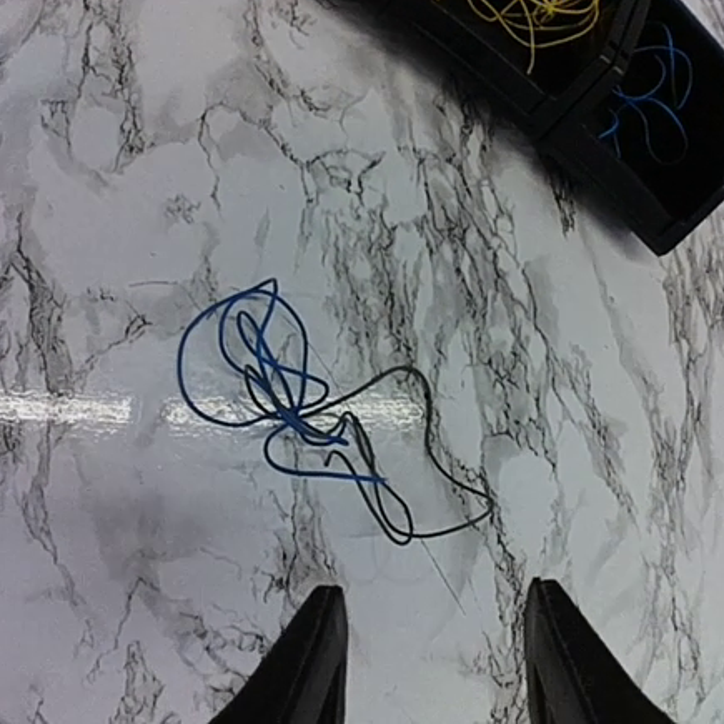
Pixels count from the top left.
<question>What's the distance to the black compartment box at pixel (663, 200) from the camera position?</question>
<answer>About 38.4cm</answer>
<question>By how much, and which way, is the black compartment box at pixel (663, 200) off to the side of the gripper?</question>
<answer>16.6cm to the right</answer>
